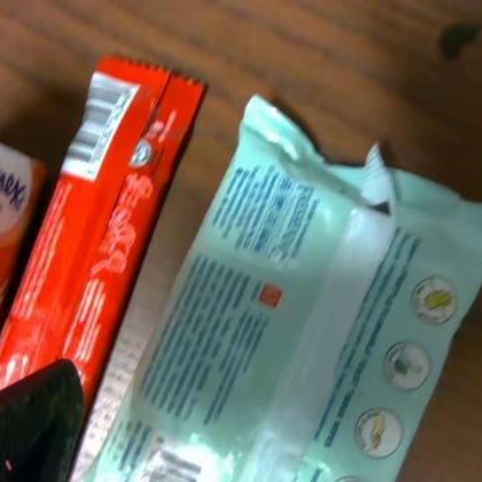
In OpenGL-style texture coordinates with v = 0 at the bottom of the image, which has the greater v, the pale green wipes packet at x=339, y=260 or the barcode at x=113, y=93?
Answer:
The barcode.
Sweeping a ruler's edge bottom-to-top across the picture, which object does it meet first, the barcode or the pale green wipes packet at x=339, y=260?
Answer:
The pale green wipes packet.
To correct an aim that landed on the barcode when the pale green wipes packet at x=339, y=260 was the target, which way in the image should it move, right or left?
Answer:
Right.
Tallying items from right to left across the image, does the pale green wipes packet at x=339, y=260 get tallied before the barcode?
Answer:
Yes.
